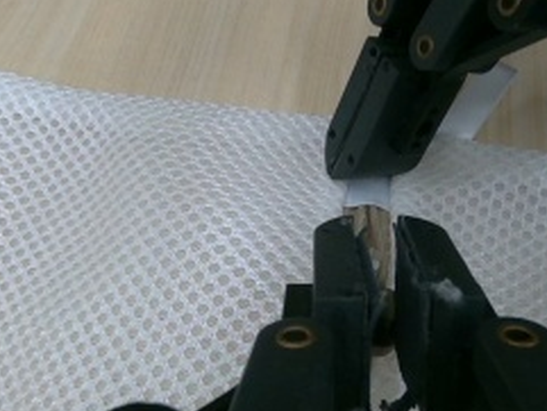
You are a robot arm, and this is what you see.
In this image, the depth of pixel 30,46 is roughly 0.193 meters.
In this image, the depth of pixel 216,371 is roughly 0.126 meters.
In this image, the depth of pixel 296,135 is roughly 0.155 meters.
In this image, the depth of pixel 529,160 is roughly 0.132 meters.
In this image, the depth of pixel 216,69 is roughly 0.182 meters.
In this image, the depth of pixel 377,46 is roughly 0.117 meters.
